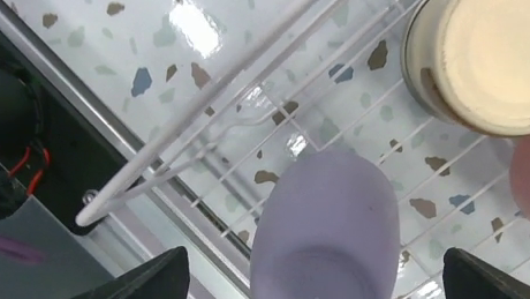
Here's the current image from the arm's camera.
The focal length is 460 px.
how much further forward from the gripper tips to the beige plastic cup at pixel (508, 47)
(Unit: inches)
2.5 in.
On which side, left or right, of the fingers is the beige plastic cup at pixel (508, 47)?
Right.
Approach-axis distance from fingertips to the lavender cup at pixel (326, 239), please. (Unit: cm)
1.7 cm.
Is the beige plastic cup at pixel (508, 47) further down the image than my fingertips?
No.
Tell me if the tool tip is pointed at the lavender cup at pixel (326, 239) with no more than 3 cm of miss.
Yes.
